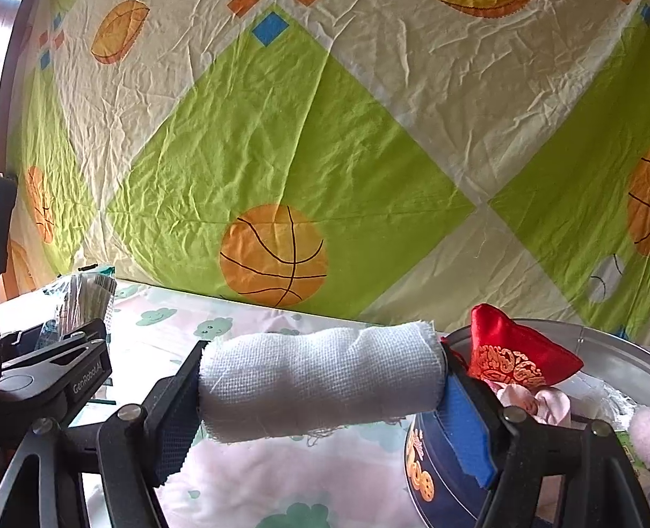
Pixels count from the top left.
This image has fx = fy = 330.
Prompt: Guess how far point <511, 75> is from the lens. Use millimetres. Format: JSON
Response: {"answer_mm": 286}

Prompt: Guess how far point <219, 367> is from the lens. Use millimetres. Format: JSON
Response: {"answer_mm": 93}

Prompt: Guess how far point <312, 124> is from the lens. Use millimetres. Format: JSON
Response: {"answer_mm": 351}

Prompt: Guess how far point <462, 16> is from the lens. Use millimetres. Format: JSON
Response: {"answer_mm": 276}

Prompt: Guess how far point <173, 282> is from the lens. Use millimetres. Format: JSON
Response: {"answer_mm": 477}

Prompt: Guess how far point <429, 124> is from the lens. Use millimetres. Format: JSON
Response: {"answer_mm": 324}

